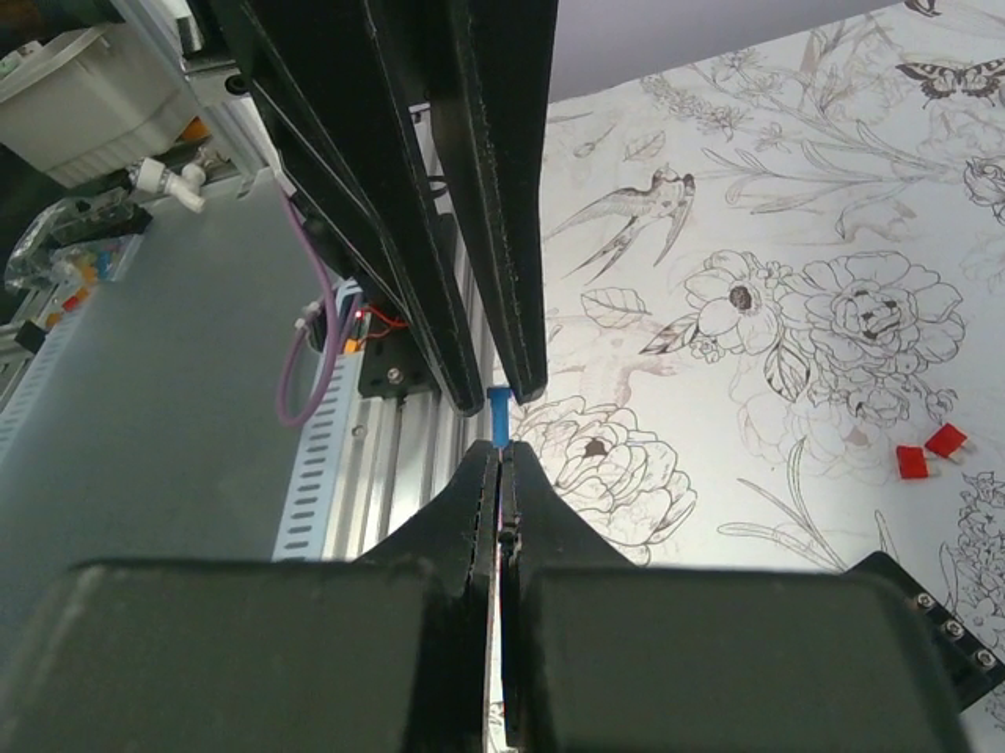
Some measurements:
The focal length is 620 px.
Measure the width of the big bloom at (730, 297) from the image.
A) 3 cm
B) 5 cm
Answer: B)
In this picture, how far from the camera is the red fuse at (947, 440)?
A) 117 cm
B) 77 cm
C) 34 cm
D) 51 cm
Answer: C)
